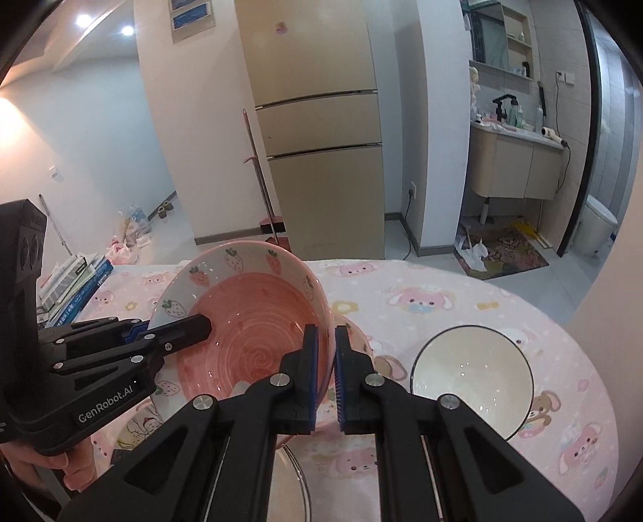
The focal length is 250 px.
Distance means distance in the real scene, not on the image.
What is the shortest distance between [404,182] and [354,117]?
773mm

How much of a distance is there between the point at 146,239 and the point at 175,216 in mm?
495

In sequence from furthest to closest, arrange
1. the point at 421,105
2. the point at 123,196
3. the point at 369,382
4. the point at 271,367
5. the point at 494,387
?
the point at 123,196 > the point at 421,105 > the point at 494,387 > the point at 271,367 > the point at 369,382

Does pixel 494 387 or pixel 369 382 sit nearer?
pixel 369 382

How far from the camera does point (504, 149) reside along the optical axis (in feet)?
3.06

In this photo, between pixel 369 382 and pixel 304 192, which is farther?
pixel 304 192

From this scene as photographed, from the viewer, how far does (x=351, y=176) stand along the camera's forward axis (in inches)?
42.06

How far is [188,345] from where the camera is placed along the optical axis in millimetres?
133

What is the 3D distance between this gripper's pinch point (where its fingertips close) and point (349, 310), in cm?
18.2

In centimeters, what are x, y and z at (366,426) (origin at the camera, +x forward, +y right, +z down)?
(6.4, 1.4, 4.9)

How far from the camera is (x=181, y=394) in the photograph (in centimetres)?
12.4

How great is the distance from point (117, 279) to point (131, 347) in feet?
1.68

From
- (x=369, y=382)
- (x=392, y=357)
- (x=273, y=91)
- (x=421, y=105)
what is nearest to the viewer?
(x=369, y=382)

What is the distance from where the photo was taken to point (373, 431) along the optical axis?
0.07 metres

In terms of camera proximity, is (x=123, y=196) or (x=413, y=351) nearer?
(x=413, y=351)

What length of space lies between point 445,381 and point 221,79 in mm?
1707

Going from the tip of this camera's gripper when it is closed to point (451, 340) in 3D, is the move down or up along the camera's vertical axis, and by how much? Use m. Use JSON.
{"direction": "down", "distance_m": 0.028}

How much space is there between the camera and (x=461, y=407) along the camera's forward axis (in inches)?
2.32

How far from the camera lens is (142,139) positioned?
2263mm

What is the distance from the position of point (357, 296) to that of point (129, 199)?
3.14 metres

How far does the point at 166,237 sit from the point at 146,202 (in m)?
0.95

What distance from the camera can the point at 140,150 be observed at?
7.463 ft

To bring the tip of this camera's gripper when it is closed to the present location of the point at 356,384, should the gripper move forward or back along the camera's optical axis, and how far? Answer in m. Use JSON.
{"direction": "back", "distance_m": 0.052}

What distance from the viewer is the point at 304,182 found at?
1.09 meters

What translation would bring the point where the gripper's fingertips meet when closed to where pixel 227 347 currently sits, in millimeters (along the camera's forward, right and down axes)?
(25, -65, 18)

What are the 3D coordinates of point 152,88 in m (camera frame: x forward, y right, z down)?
(1.051, -1.159, -1.241)

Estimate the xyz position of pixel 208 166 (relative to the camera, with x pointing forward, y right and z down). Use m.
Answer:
(1.479, -0.770, -0.705)
